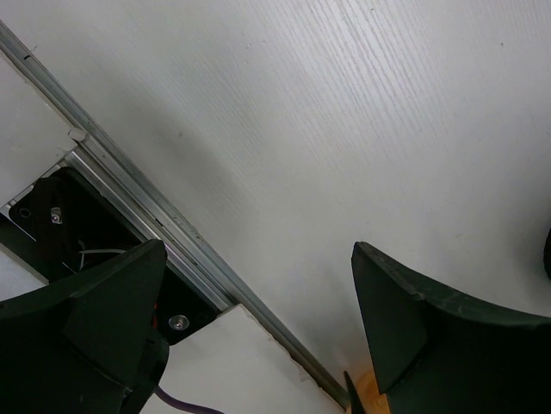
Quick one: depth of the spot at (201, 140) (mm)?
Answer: 273
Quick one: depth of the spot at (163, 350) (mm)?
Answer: 224
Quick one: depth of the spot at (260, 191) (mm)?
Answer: 296
